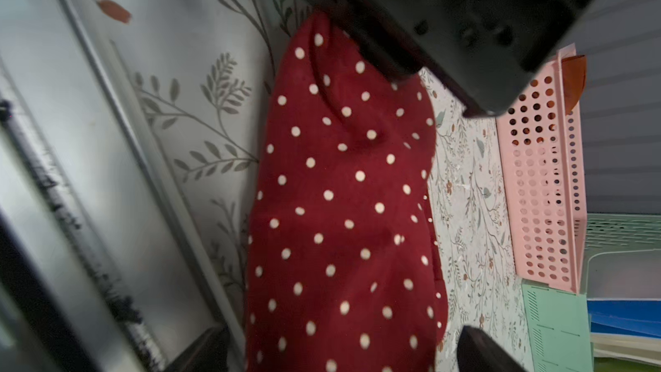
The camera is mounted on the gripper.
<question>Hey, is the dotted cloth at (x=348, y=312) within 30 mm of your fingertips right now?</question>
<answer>yes</answer>
